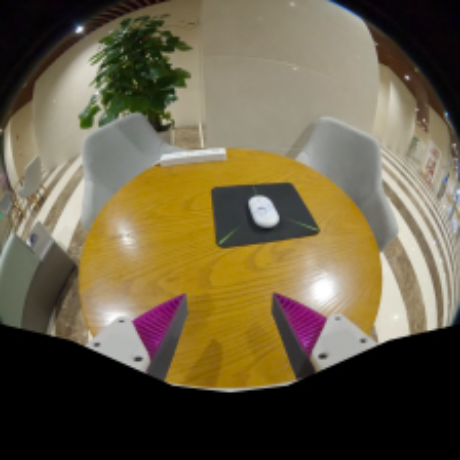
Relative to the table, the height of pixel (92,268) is 0 millimeters.
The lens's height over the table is 313 millimeters.
